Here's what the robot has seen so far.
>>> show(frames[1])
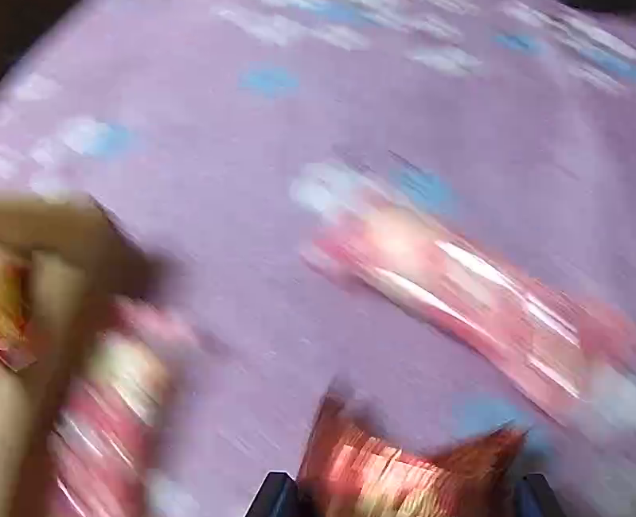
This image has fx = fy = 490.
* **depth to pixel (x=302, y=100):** 0.220 m
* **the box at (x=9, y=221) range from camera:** 0.188 m
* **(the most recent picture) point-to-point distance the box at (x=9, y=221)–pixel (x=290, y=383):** 0.150 m
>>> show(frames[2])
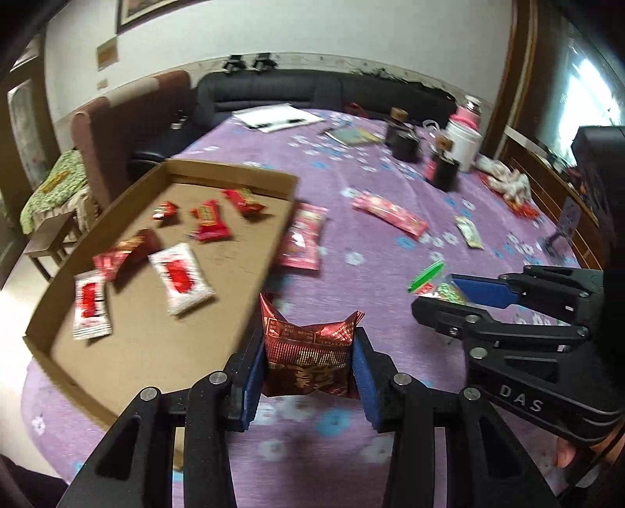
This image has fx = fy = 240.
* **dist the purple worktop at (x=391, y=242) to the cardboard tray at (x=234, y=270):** 0.172 m
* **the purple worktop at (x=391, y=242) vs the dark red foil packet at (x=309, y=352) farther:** The purple worktop
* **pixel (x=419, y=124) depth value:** 1.226 m
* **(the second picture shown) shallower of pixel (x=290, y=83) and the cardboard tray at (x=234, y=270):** The cardboard tray at (x=234, y=270)
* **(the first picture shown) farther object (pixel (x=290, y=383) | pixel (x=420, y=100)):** Pixel (x=420, y=100)
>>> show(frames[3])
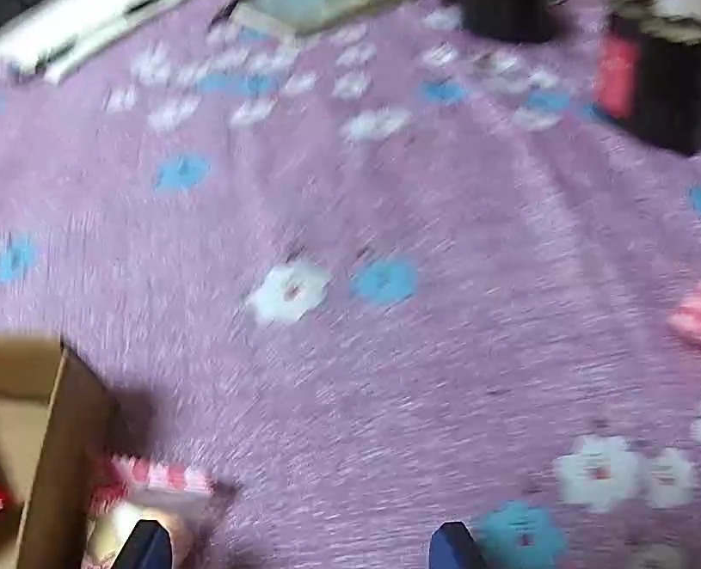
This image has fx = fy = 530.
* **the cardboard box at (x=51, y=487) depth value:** 0.114 m
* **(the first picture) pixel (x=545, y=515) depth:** 0.082 m
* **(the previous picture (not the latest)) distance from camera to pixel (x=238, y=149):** 0.390 m
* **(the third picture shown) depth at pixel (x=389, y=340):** 0.161 m
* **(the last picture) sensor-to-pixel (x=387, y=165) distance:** 0.208 m
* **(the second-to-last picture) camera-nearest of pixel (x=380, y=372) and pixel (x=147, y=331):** Pixel (x=380, y=372)
